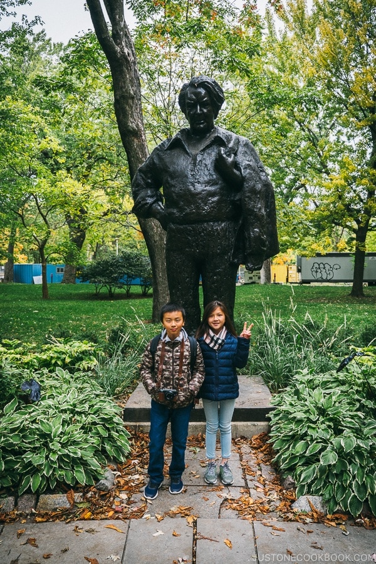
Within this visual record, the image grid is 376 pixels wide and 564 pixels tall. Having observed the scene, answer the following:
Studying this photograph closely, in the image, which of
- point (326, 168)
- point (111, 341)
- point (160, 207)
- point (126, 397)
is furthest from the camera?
point (326, 168)

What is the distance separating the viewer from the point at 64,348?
5148 millimetres

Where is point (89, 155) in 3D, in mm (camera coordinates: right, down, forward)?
(-3906, -4997, 17953)

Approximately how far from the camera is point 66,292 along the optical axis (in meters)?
19.3

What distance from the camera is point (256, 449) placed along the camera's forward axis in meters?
4.00

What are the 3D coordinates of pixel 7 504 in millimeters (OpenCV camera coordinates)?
(-1238, 1527, 3117)

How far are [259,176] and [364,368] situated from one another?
78.4 inches

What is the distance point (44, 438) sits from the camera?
345 cm

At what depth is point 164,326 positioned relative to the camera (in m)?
3.33

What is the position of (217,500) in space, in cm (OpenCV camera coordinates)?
(21, 154, 321)

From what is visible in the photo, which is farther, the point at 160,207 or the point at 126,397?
the point at 126,397

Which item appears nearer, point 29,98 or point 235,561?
point 235,561

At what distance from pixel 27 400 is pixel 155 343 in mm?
1470

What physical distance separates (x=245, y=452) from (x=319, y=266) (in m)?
21.2

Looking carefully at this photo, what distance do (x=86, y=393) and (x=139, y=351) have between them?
1913 millimetres

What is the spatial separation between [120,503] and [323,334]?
4322 mm

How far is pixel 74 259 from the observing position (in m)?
15.9

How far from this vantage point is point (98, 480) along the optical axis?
11.2ft

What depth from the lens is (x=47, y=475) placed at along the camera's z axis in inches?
124

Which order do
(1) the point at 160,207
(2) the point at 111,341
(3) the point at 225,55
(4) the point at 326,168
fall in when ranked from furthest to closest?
(4) the point at 326,168 > (3) the point at 225,55 > (2) the point at 111,341 > (1) the point at 160,207

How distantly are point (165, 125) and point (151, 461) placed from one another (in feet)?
30.9

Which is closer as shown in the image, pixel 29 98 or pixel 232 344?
pixel 232 344

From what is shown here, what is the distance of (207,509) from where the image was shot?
10.1ft
